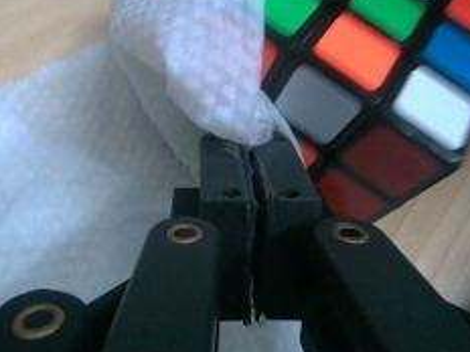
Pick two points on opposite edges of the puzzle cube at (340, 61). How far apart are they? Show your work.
Physical span ~ 4.5 cm
Opposite edges: (265, 13), (468, 143)
Span in the image = sqrt((468 - 265)**2 + (143 - 13)**2) = 241 px
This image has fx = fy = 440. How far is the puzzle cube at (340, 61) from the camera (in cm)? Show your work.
Depth = focal length * physical span / span in the image = 440 * 4.5 / 241 = 8.2 cm
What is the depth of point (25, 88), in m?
0.128
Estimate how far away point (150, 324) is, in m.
0.044
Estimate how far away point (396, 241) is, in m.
0.135
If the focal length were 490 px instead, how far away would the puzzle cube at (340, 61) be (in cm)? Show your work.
Depth = focal length * physical span / span in the image = 490 * 4.5 / 241 = 9.1 cm
